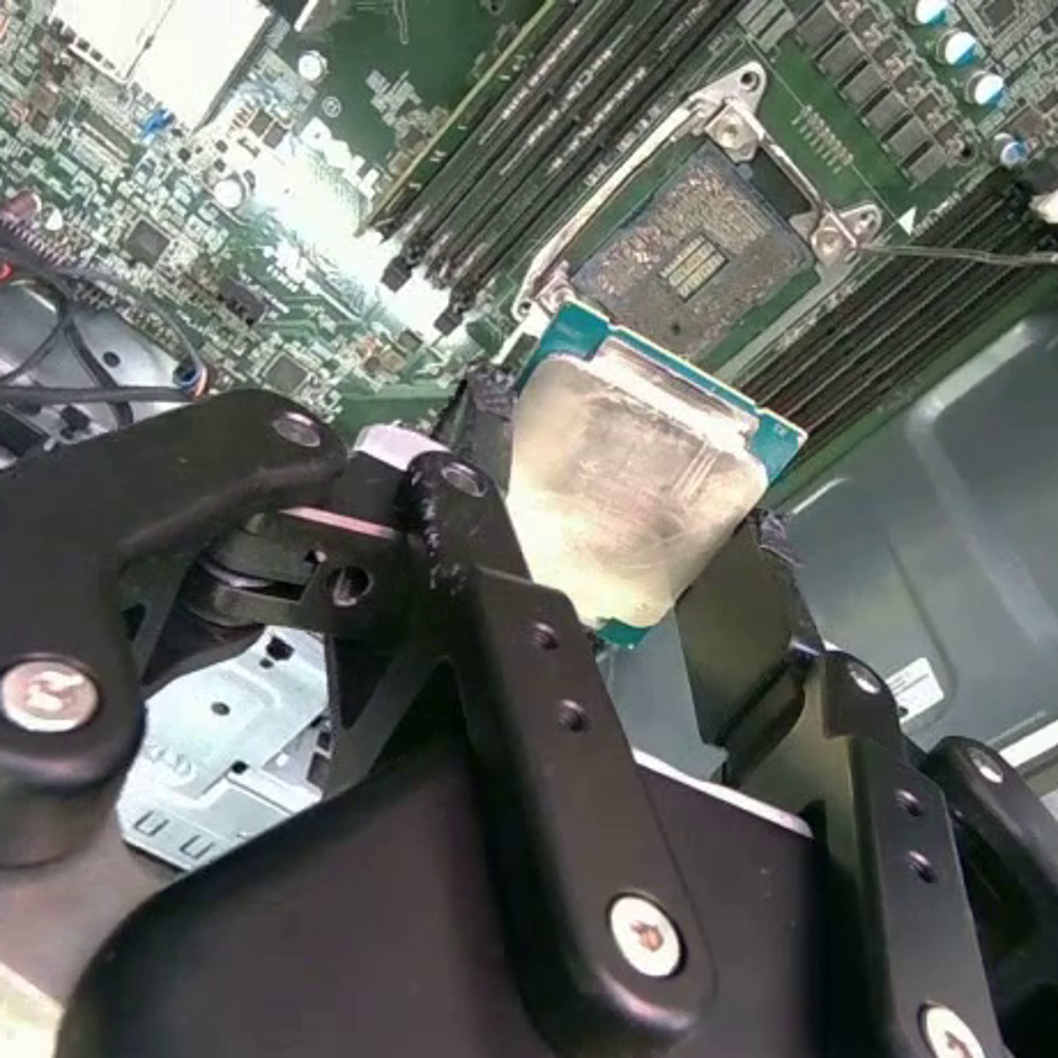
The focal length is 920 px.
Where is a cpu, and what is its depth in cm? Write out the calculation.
Location: (640, 495)
Opposite edges: (511, 416), (721, 545)
Apparent span = sqrt((721 - 511)^2 + (545 - 416)^2) = 246 px
Actual span: about 4.1 cm
Distance from the camera = focal length * actual span / apparent span = 920 * 4.1 / 246 = 15.3 cm
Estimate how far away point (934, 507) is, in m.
0.281
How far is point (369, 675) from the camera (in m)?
0.114
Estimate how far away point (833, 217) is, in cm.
27.4
